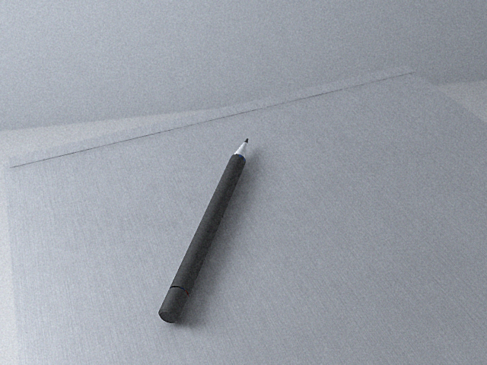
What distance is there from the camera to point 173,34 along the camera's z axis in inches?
100.85

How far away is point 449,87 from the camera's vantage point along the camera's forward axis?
298.6 cm

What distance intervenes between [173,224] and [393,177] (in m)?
0.13

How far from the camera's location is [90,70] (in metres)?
2.61

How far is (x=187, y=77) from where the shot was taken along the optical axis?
271.9cm

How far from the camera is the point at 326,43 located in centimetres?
272.6

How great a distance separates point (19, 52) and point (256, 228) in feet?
8.37

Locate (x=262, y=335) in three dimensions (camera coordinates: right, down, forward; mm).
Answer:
(8, 66, 224)

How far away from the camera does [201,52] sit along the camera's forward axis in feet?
8.68

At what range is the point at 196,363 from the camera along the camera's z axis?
21.5cm

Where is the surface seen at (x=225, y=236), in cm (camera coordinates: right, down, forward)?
(-0.9, 2.8, 27.0)

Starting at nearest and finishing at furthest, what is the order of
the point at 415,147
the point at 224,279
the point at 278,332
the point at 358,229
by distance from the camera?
the point at 278,332, the point at 224,279, the point at 358,229, the point at 415,147

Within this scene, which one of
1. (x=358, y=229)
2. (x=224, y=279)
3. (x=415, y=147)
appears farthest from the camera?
(x=415, y=147)

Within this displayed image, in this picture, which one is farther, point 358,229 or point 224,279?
point 358,229

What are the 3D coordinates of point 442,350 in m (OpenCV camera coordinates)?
(0.082, 0.070, 0.217)

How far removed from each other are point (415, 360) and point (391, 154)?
141mm

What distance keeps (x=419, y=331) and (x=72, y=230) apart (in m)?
0.18

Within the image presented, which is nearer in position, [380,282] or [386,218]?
[380,282]

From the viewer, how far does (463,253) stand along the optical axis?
258 millimetres

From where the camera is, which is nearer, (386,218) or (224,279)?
(224,279)

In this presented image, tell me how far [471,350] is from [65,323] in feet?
0.57

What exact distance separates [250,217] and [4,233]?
6.976ft

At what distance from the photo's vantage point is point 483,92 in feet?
9.62
